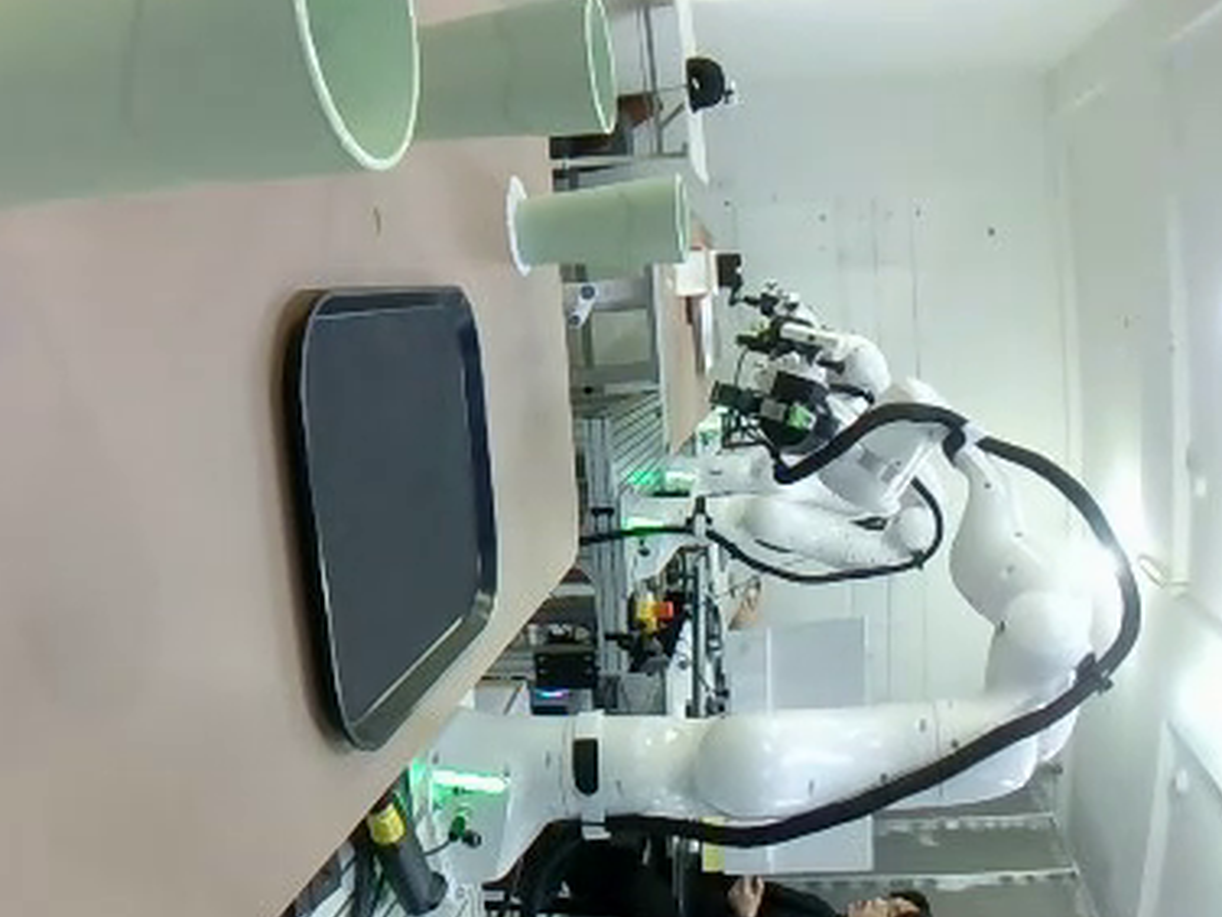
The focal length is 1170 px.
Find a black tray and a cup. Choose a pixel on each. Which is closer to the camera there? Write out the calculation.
Black tray: at (381, 365), depth ≈ 68.6 cm
Cup: at (232, 40), depth ≈ 25.1 cm
Comparison: 25.1 < 68.6
Closer: cup
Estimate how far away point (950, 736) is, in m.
1.106
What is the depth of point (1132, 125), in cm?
362.9
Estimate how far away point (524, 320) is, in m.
1.006
